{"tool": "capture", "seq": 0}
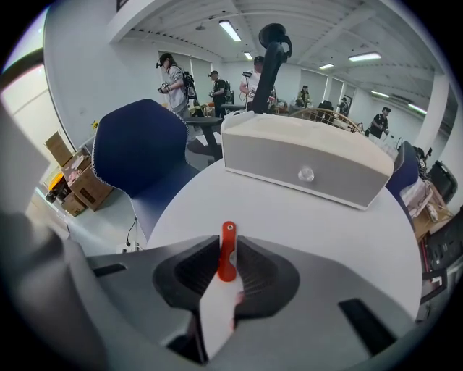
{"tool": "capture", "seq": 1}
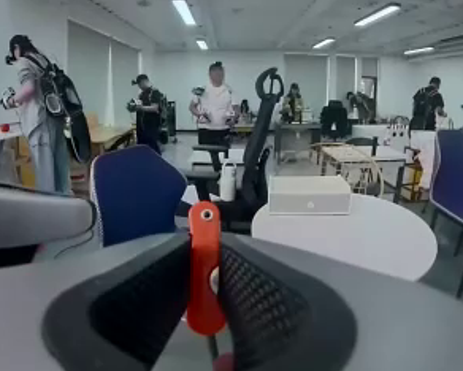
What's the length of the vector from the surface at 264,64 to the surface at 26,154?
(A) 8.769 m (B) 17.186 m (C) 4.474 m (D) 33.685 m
C
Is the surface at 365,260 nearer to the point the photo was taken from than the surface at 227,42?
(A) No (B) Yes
B
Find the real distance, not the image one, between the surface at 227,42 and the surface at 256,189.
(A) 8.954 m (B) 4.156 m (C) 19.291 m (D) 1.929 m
B
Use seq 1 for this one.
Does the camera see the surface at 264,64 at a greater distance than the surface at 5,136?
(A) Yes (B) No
A
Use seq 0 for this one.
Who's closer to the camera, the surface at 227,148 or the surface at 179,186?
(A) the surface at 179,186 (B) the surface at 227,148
B
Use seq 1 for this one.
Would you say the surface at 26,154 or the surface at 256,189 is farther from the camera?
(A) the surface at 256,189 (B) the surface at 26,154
B
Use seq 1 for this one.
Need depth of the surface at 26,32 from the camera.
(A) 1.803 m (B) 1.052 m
A
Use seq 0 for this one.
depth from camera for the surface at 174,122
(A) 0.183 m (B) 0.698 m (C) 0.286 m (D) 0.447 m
D
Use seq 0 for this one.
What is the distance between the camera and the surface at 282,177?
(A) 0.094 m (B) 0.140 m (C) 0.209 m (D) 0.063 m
B
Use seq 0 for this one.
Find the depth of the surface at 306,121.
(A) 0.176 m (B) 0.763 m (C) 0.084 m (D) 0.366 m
A
